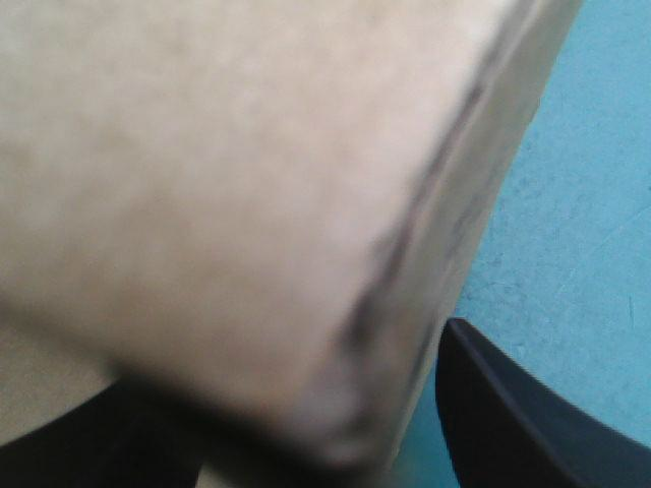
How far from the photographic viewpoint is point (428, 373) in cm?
20.9

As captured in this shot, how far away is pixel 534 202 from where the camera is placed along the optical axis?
23.0 centimetres

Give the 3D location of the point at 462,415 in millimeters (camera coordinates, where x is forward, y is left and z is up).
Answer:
(103, -28, -40)

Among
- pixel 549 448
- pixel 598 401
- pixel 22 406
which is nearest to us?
pixel 549 448

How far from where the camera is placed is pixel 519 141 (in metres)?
0.241

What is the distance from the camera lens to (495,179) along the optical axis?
0.229 m

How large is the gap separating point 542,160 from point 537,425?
0.185 metres

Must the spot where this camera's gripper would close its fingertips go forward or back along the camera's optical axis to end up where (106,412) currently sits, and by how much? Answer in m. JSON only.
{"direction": "back", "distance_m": 0.045}

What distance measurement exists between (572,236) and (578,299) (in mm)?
28

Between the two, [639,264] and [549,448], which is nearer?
[549,448]

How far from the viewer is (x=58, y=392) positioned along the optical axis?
0.228 metres

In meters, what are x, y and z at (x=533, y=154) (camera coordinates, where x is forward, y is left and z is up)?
(0.238, -0.099, 0.031)

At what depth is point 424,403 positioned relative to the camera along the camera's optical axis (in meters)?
0.206

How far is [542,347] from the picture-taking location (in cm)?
20.9

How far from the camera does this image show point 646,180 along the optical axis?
226 millimetres

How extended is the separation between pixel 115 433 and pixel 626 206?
22.5cm

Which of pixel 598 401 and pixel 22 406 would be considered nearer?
pixel 598 401

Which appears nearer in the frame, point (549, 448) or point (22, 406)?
point (549, 448)

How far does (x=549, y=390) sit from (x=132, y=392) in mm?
70

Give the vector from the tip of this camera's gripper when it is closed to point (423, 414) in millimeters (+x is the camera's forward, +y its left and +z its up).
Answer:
(82, -39, -46)

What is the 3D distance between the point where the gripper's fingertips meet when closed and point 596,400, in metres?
0.136

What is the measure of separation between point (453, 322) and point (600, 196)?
150 millimetres

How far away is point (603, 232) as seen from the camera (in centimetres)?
22.1

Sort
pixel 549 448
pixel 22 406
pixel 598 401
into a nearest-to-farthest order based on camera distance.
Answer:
pixel 549 448 → pixel 598 401 → pixel 22 406

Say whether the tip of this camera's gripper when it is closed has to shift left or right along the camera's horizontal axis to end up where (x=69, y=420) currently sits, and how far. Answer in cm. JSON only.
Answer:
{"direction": "left", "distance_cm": 3.9}

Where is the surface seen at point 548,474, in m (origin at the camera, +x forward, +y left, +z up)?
(0.066, -0.029, -0.033)

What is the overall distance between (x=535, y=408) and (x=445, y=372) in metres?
0.033
